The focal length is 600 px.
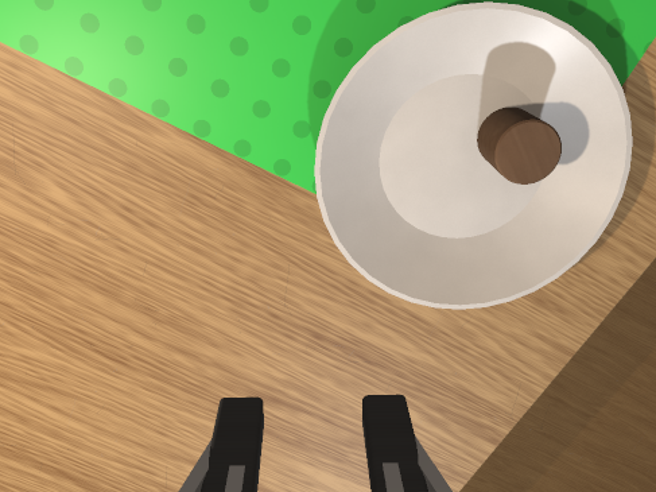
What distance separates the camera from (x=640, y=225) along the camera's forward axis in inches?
14.64

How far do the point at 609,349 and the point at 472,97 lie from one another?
1.03m

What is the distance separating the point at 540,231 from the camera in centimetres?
35.8

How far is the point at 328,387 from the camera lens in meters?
0.41

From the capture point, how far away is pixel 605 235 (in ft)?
1.23

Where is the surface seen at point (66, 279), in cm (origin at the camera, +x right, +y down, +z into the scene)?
(-16.3, 2.1, 37.3)

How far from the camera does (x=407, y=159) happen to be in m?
0.34

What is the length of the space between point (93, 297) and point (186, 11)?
0.605 feet

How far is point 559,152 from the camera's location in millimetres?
309

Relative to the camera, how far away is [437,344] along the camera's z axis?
1.315ft

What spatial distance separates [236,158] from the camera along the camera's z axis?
0.35m

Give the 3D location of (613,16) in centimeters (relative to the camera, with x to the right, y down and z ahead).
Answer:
(15.3, -12.3, 32.1)

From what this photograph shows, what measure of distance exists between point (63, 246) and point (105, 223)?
3.1 centimetres
